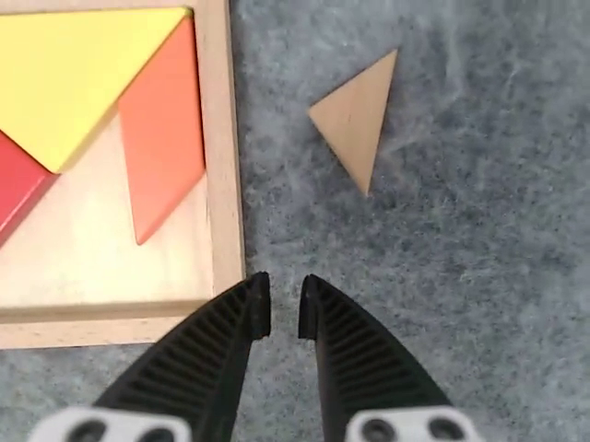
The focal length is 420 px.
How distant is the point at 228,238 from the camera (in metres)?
0.150

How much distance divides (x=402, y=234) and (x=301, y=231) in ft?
0.125

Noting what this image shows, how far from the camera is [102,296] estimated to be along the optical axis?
0.521ft

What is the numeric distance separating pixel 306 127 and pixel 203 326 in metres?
0.081

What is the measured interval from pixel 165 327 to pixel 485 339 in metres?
0.125

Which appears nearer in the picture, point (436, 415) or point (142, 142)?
point (436, 415)

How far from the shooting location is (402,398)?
8.3cm

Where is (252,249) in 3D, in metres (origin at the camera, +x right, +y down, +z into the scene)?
(-0.015, 0.013, 0.159)

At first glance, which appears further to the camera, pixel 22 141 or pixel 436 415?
pixel 22 141

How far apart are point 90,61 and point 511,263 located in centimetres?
16.7

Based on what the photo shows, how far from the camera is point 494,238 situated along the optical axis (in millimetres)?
160

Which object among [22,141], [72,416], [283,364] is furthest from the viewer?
[283,364]

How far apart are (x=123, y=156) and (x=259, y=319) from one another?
3.05 inches

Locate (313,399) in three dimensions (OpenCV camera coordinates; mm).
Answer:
(9, 74, 170)

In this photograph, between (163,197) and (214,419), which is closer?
(214,419)

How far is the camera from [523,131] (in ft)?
0.501

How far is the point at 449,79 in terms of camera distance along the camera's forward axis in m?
0.148

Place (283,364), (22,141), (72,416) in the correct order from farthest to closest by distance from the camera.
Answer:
(283,364) > (22,141) > (72,416)

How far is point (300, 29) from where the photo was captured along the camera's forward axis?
14.5 cm

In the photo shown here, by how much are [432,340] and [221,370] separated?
0.106m

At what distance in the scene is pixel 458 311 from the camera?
0.165 metres

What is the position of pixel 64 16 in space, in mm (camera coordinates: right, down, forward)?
(-73, -64, 135)

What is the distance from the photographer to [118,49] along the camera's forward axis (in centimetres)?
13.8
